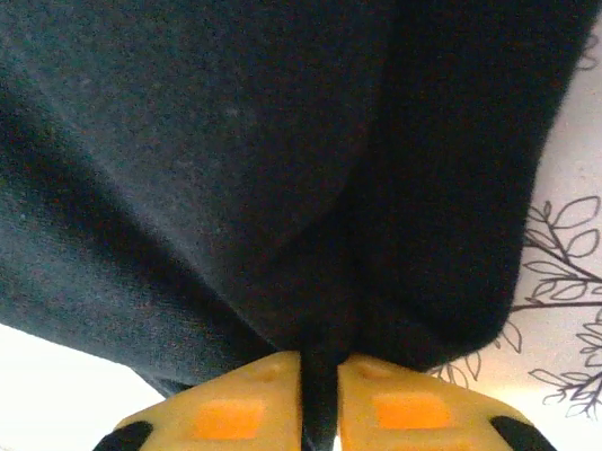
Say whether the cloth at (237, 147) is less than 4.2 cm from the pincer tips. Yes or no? no
